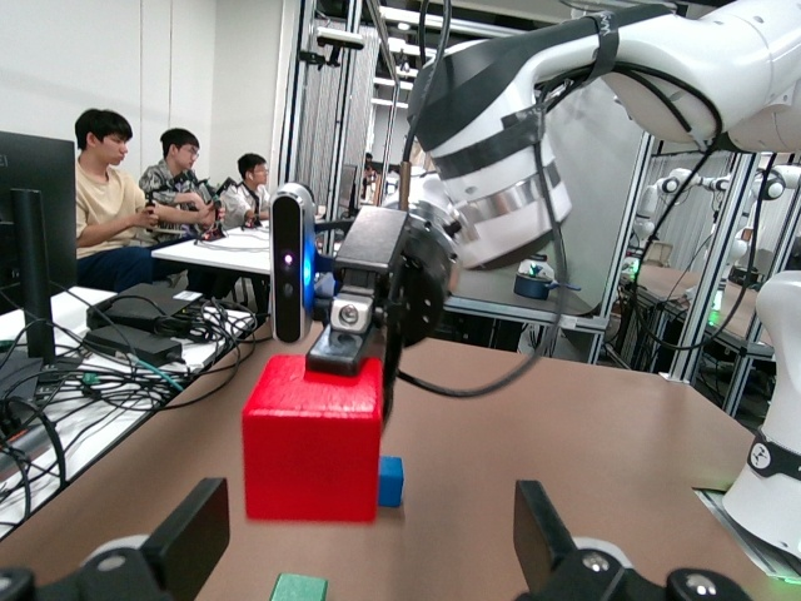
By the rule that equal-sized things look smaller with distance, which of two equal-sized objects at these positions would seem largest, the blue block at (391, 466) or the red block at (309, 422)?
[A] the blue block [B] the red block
[B]
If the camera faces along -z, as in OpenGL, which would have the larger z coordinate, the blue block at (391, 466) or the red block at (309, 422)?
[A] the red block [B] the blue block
[A]
